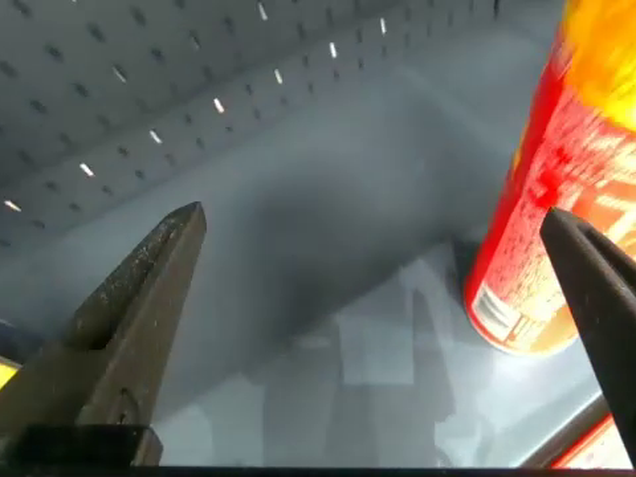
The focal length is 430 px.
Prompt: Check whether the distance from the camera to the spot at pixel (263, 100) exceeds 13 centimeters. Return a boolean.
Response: true

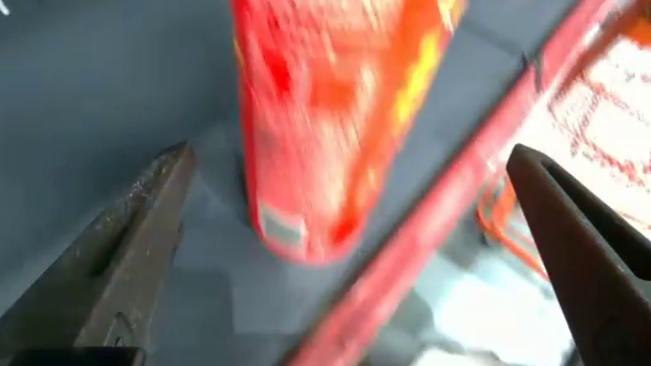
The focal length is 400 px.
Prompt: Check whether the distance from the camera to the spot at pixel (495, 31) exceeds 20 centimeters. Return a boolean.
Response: true

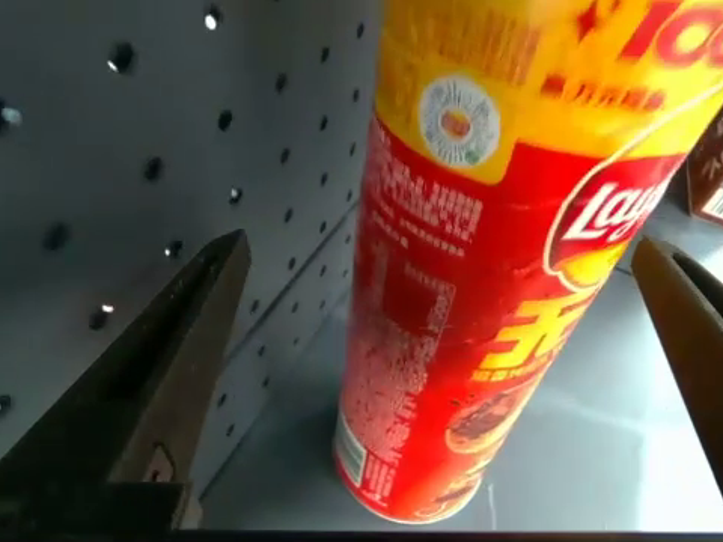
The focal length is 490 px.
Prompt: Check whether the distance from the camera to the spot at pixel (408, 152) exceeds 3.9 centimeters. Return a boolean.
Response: true

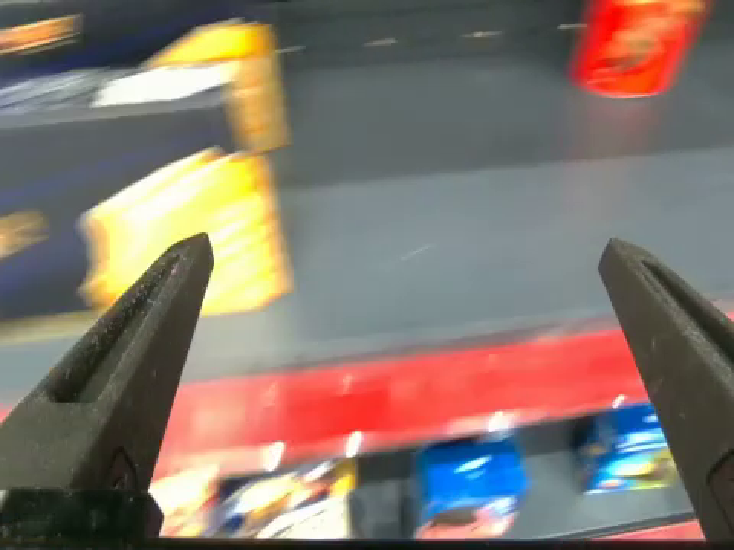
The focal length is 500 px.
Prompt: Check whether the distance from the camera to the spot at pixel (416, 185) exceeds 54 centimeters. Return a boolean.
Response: false

